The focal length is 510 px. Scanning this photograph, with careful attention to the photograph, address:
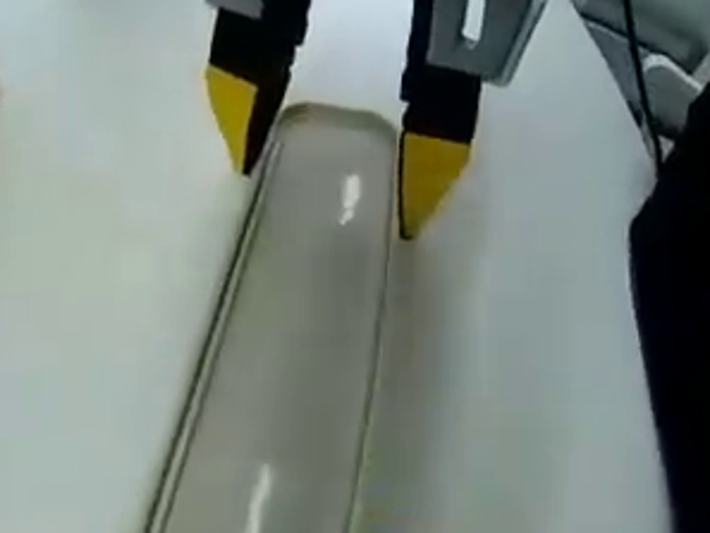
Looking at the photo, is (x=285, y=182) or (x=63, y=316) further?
(x=285, y=182)

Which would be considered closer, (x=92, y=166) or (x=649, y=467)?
(x=649, y=467)

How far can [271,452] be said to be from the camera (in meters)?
0.124

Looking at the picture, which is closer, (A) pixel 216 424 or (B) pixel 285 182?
(A) pixel 216 424

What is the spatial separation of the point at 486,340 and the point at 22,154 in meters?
0.213

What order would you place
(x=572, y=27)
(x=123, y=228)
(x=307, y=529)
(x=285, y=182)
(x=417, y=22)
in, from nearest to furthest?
(x=307, y=529)
(x=417, y=22)
(x=123, y=228)
(x=285, y=182)
(x=572, y=27)

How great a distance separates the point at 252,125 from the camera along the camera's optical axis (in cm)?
17.3

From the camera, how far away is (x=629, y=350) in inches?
6.86

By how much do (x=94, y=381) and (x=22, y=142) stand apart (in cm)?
14.0

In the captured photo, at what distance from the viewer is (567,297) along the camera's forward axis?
7.24 inches

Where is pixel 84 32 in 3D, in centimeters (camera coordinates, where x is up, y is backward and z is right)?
(16.1, -27.3, -16.6)

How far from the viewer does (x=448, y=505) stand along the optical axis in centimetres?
13.1

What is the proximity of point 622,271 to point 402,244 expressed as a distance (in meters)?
0.101

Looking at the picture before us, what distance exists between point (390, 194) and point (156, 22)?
8.05 inches

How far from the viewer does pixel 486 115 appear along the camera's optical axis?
0.821 ft

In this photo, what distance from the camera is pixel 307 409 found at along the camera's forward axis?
0.450 ft

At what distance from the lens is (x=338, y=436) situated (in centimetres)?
13.4

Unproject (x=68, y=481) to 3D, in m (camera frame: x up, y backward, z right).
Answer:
(-0.060, -0.116, -0.079)

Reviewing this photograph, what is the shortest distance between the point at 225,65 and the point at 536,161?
0.494ft

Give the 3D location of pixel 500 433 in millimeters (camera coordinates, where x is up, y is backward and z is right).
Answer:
(-49, -147, 47)

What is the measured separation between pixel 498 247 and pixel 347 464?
0.346ft

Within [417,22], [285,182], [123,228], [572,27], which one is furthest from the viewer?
[572,27]

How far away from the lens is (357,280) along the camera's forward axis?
17.1cm
